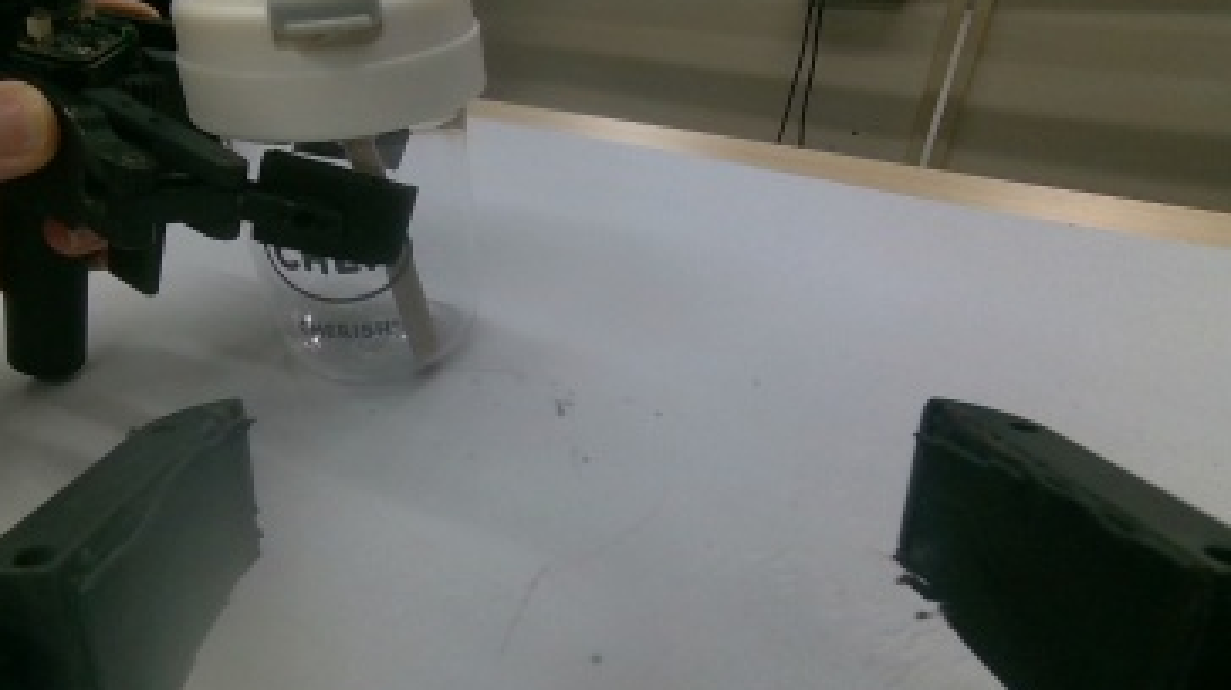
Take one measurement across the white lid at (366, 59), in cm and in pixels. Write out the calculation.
True span ~ 7.6 cm
Edge pixels: (177, 59), (481, 59)
Apparent span = 481 - 177 = 304 px
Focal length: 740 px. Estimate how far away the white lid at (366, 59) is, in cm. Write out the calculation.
Distance from the camera = focal length * true span / apparent span = 740 * 7.6 / 304 = 18.5 cm
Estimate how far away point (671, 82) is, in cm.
144.7
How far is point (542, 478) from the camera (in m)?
0.20
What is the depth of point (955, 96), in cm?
125.8
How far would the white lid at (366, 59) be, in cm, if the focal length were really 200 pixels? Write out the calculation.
Distance from the camera = focal length * true span / apparent span = 200 * 7.6 / 304 = 5.0 cm
